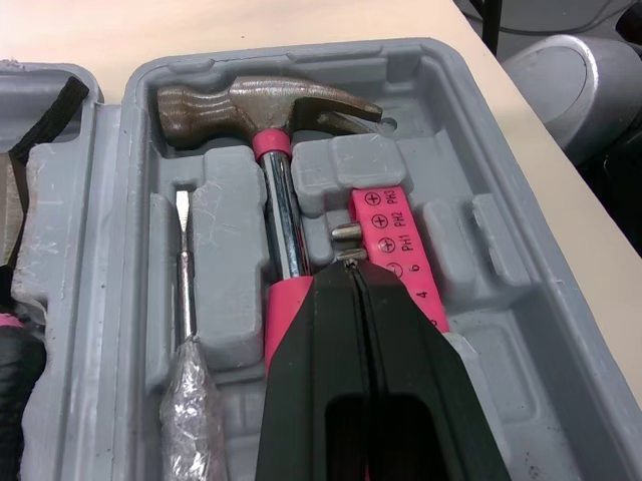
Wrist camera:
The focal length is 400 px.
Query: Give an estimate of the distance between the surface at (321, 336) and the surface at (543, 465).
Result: 7.1 centimetres
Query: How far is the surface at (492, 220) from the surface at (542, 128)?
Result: 5.9 centimetres
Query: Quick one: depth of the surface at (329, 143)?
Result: 12.9 centimetres
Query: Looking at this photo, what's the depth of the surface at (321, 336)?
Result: 6.6 centimetres
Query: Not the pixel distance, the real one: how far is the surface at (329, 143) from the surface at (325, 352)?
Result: 8.2 centimetres
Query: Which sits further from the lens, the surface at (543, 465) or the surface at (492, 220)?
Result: The surface at (492, 220)
